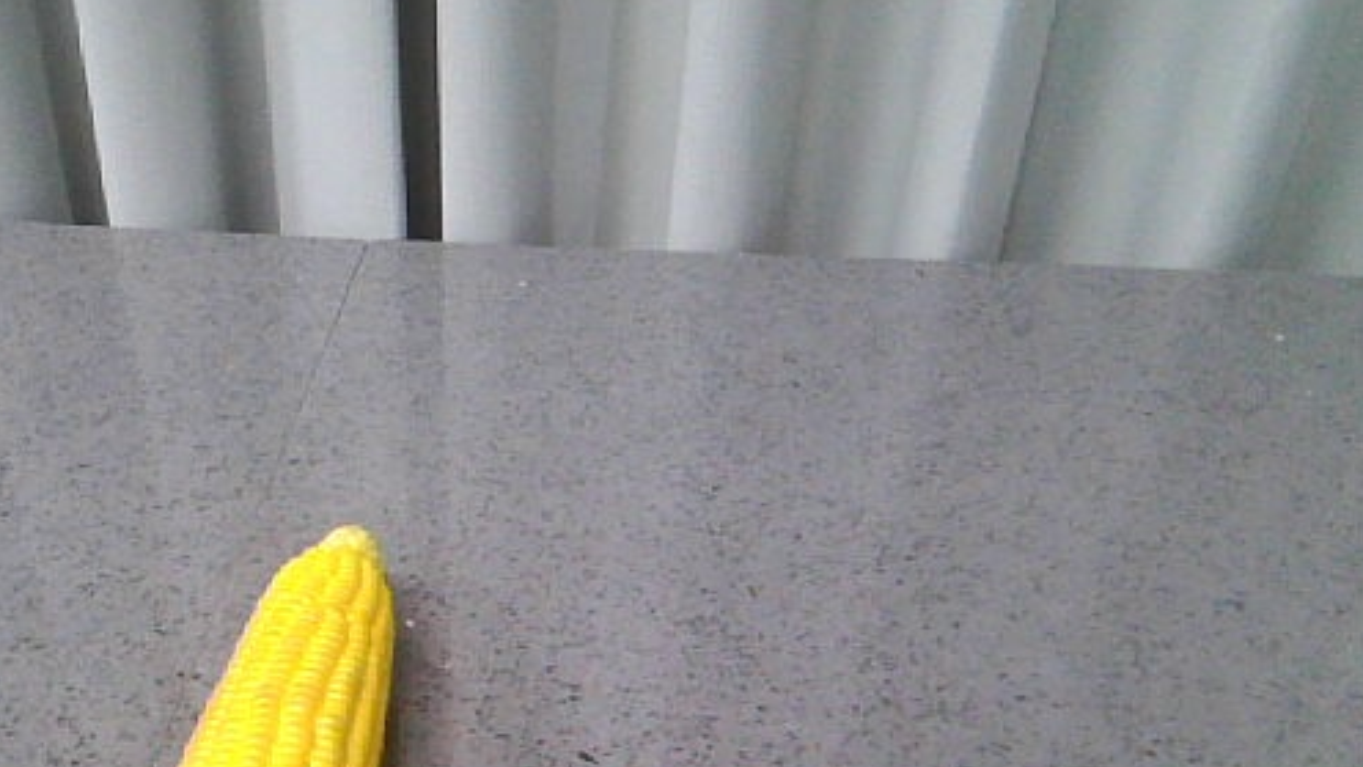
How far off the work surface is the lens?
10.9 inches
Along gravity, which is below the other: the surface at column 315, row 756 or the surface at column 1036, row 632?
the surface at column 1036, row 632
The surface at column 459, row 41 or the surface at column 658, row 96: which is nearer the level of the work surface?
the surface at column 658, row 96
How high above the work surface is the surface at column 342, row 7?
4.3 inches
